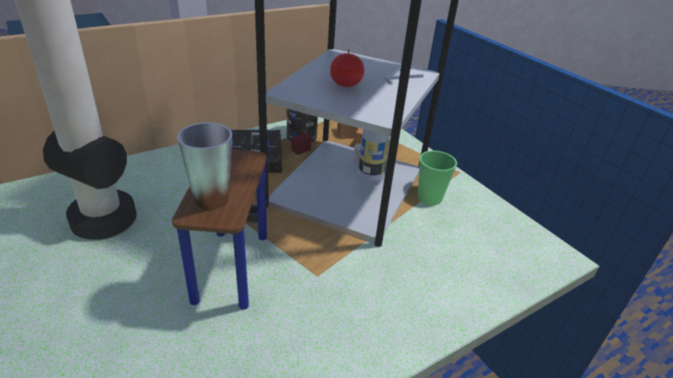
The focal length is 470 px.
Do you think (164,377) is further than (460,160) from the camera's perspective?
No

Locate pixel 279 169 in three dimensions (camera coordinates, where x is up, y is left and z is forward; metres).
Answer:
(0.041, 0.122, 1.019)

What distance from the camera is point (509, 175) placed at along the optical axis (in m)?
1.265

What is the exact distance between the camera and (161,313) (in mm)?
704

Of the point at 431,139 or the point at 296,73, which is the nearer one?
the point at 296,73

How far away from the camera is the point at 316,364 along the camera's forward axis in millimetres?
651

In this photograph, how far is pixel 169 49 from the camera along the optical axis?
1193 mm

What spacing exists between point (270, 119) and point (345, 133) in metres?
0.399

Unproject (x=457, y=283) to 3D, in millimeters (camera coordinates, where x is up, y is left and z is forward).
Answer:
(-158, -203, 792)

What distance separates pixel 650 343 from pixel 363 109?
155.8 cm

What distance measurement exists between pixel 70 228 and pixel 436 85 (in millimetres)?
722

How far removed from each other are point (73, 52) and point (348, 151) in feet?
1.934

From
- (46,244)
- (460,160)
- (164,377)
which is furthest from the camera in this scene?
(460,160)

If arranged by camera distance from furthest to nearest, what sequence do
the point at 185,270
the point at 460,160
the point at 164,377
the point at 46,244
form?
the point at 460,160
the point at 46,244
the point at 185,270
the point at 164,377

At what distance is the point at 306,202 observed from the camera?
0.922 m

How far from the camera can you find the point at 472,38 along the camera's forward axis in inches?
49.06

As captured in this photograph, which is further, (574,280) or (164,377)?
(574,280)

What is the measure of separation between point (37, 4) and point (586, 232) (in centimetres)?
115.2

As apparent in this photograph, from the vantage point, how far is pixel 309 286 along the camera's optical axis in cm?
76.4

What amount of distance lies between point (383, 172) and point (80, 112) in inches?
22.41

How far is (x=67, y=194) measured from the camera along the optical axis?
917 mm

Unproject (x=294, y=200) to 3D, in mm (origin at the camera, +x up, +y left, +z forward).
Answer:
(-23, 82, 926)

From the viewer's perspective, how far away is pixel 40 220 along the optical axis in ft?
2.793
